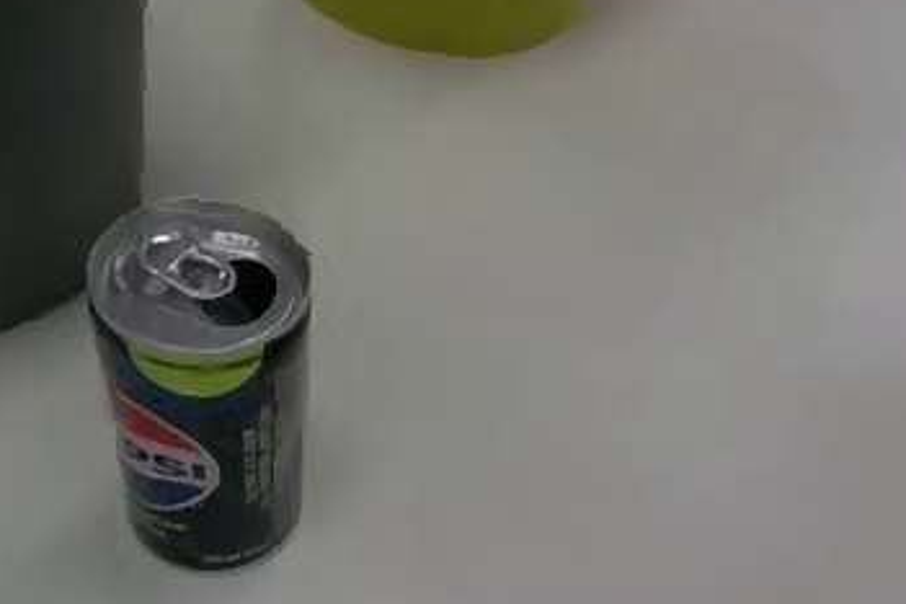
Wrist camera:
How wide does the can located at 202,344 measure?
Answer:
About 4.8 centimeters across.
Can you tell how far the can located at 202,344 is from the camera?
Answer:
It's roughly 23.5 centimeters from the lens.
